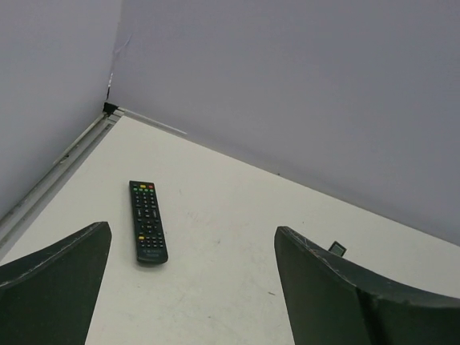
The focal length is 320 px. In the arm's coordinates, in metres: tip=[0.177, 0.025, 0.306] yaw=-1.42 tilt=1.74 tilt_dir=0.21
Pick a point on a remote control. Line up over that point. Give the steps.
Remote control: pixel (151, 244)
Spot straight below the gripper: below the picture
Gap right in the picture ≈ 0.012 m
Gap up in the picture ≈ 0.215 m
Picture right, in the arm's axes = (cos(yaw), sin(yaw)) = (cos(-1.42), sin(-1.42)) = (0.150, -0.989)
Picture up, in the arm's axes = (-sin(yaw), cos(yaw)) = (0.989, 0.150)
Move = gap right * picture right + gap up * picture up = 0.012 * (0.150, -0.989) + 0.215 * (0.989, 0.150) = (0.214, 0.020) m
Target = tip + move = (0.177, 0.025) + (0.214, 0.020) = (0.391, 0.045) m
Distance to move = sqrt(0.214^2 + 0.020^2) = 0.215 m
Lined up before moving (within 0.02 m)? 0.215 >= 0.02, so no
